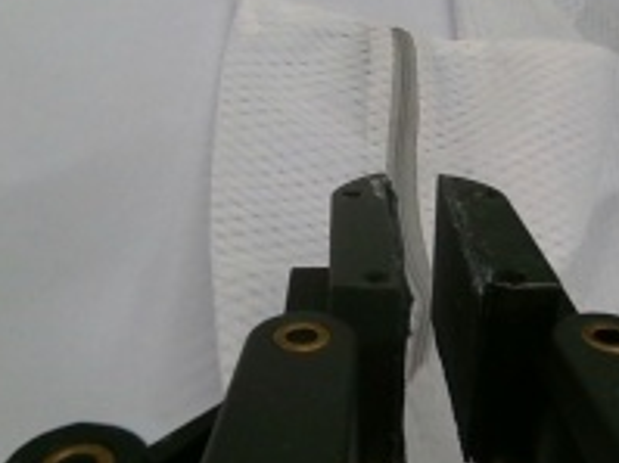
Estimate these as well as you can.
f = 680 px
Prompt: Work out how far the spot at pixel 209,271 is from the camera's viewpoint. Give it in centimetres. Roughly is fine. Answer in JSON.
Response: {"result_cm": 22}

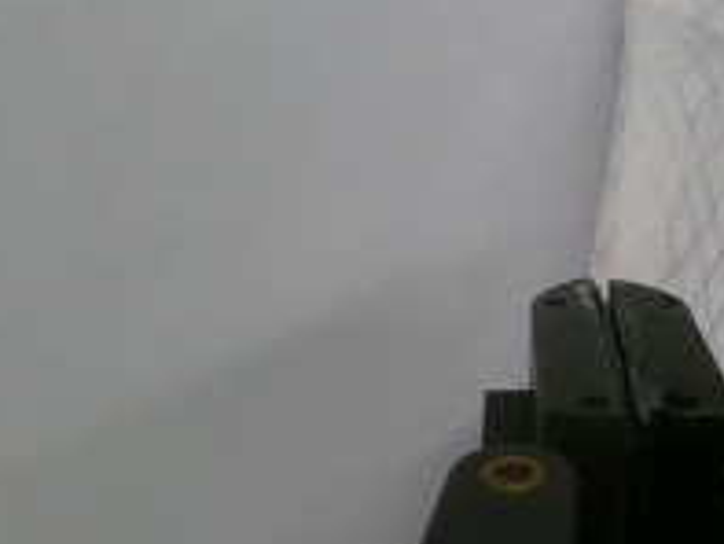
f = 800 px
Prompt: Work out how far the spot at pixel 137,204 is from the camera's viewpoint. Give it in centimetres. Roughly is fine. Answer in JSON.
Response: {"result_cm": 13}

